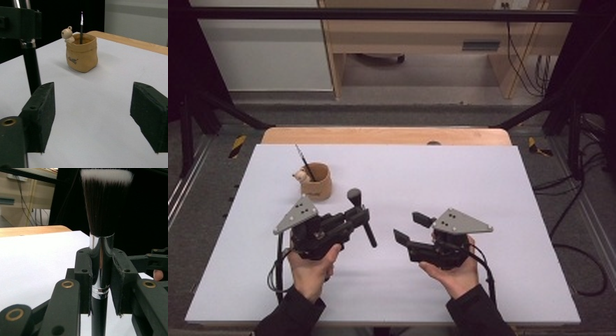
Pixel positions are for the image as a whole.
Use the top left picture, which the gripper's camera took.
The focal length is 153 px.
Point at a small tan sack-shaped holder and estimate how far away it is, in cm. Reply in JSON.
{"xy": [81, 52], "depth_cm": 35.5}
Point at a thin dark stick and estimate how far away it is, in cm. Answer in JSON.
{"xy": [81, 26], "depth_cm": 39.3}
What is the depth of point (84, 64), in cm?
37.3
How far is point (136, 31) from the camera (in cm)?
150.8
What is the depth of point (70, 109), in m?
0.292
